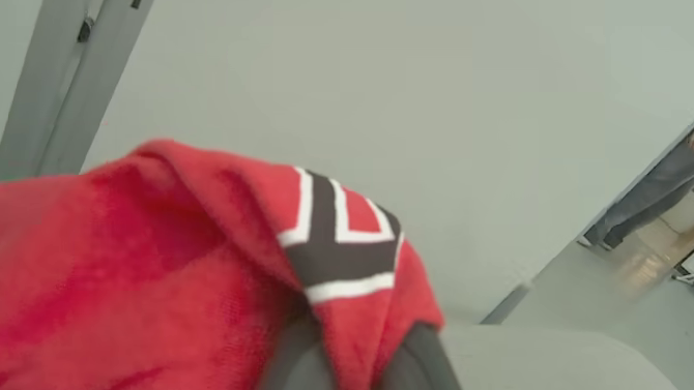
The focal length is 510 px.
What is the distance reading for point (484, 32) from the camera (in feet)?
2.090

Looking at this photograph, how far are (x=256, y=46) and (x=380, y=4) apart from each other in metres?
0.144

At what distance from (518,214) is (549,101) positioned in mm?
262

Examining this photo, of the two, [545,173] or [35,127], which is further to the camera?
[545,173]

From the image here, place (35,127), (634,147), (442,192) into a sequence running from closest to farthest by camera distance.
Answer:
(35,127), (442,192), (634,147)

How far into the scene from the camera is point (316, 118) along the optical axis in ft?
2.046

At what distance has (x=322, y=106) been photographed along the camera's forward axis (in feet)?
2.016

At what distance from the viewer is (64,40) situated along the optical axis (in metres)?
0.453

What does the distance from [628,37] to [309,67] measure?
49.8cm

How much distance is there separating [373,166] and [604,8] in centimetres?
38.0

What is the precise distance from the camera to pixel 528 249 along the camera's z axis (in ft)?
3.528

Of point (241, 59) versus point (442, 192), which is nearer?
point (241, 59)

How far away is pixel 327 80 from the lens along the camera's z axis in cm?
59.2

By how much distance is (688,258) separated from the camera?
3112mm

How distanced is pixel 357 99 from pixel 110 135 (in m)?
0.286

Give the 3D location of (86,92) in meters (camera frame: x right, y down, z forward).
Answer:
(-0.256, -0.100, 0.492)

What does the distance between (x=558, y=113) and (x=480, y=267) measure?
371mm

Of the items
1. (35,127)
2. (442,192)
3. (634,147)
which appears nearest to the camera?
(35,127)

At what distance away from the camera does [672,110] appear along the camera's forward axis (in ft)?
3.062

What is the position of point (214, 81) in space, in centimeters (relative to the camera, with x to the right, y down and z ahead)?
(-14.0, -12.0, 53.7)

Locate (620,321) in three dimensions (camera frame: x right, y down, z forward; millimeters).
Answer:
(1161, 538, 2145)

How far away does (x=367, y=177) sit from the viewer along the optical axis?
0.727 metres
